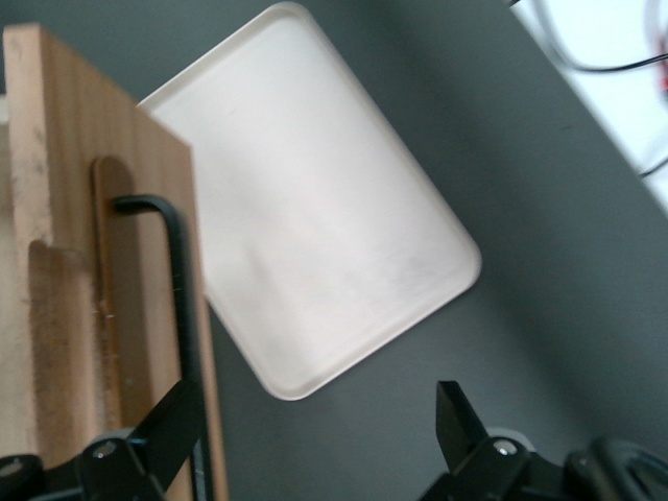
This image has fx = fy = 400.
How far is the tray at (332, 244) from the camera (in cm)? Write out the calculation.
Real size ≈ 39.5 cm
Edges: (192, 64), (388, 341)
Apparent size = sqrt((388 - 192)^2 + (341 - 64)^2) = 339 px
Depth = focal length * real size / apparent size = 400 * 39.5 / 339 = 46.6 cm
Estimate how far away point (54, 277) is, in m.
0.162
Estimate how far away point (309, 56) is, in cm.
46.5
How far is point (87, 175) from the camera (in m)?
0.178
